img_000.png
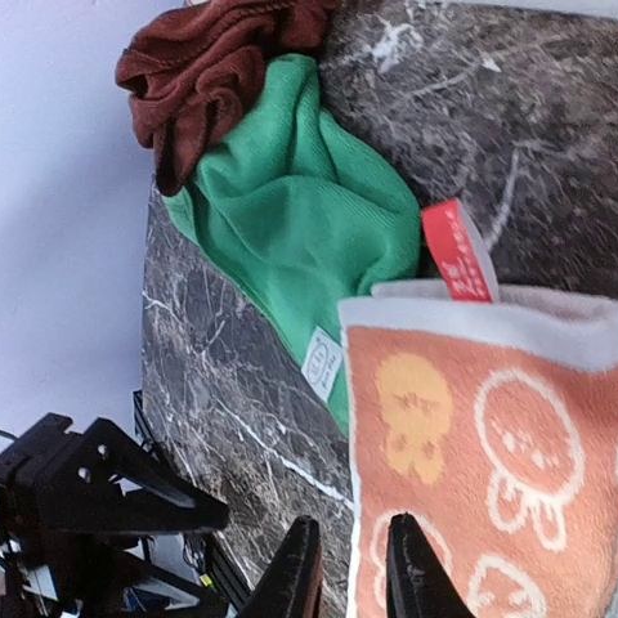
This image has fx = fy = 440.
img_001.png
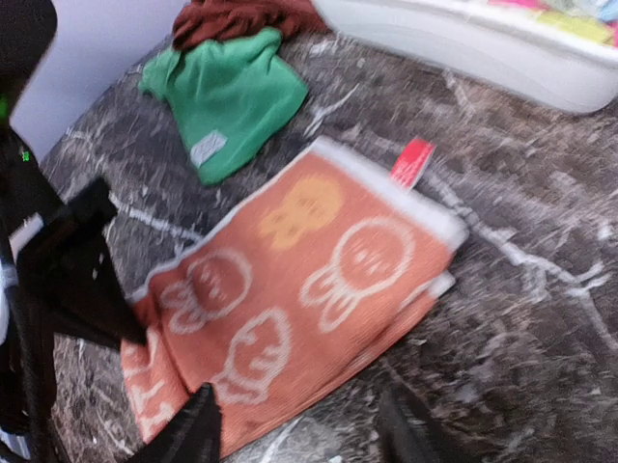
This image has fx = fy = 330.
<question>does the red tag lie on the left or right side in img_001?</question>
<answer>right</answer>
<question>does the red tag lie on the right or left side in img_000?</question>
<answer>right</answer>
